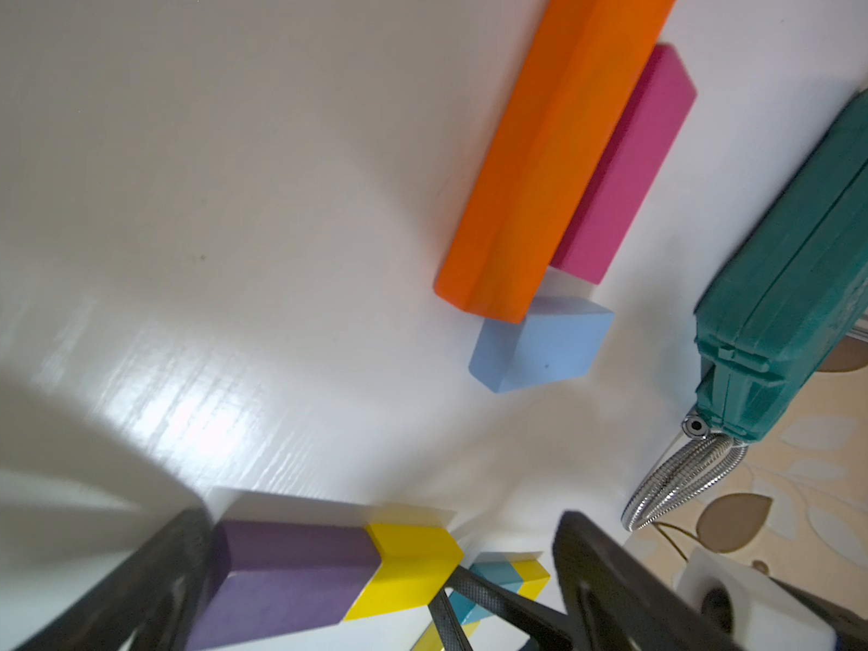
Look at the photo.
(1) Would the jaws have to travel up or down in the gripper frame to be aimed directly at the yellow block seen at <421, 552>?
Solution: down
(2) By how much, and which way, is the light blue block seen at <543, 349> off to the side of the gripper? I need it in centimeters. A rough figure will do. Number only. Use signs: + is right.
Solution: +6
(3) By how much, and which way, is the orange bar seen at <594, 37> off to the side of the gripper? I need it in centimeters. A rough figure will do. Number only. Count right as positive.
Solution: +5
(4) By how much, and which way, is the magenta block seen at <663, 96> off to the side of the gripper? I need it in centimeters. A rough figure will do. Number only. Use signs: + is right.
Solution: +8
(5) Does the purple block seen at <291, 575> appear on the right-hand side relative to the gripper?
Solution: No.
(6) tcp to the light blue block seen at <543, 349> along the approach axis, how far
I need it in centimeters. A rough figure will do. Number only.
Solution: 5
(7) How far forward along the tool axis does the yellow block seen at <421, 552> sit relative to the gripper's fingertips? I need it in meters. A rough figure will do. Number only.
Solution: 0.03
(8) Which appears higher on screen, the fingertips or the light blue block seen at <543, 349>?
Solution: The light blue block seen at <543, 349>.
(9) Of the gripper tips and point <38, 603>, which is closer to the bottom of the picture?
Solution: Point <38, 603>.
